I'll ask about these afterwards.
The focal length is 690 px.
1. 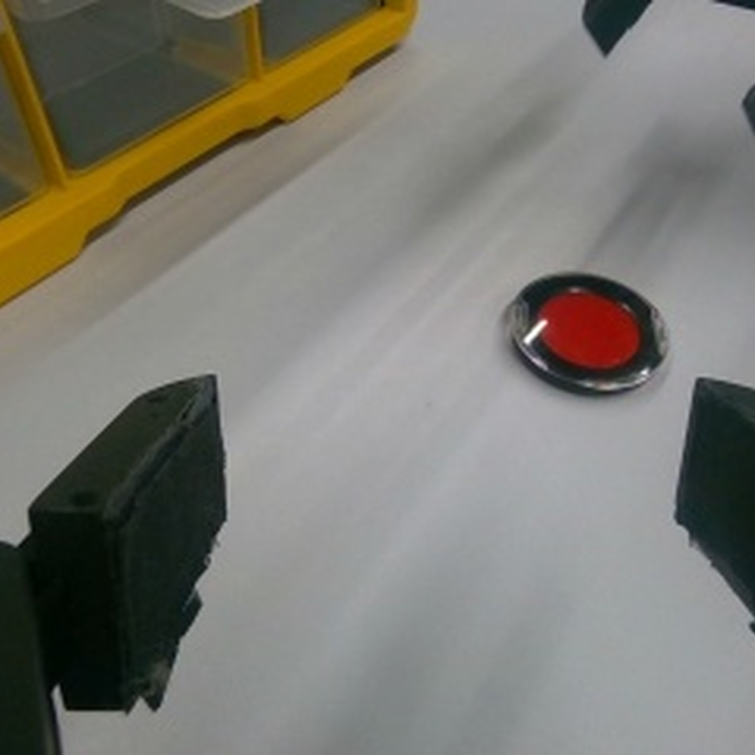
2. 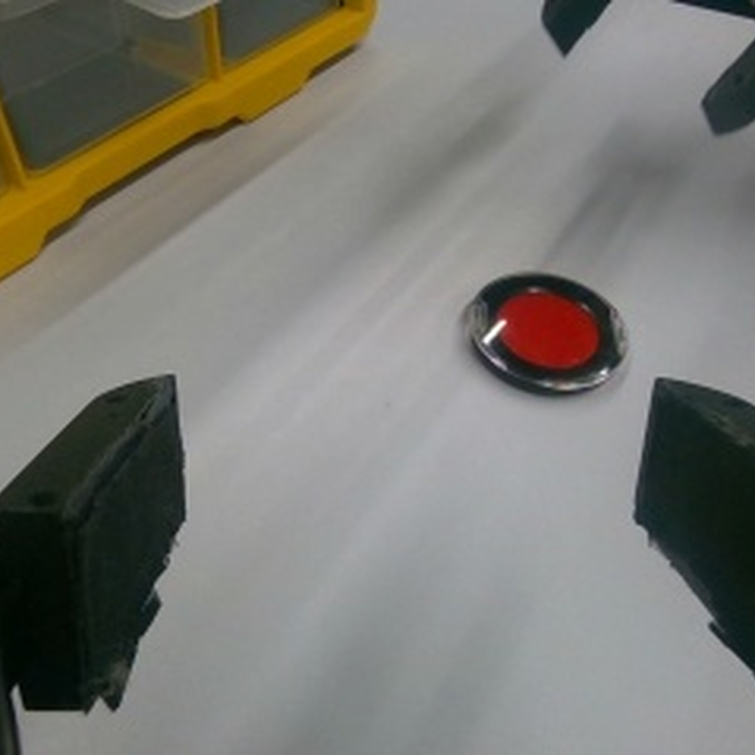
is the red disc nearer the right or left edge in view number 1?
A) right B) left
A) right
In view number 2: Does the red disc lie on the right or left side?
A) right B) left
A) right
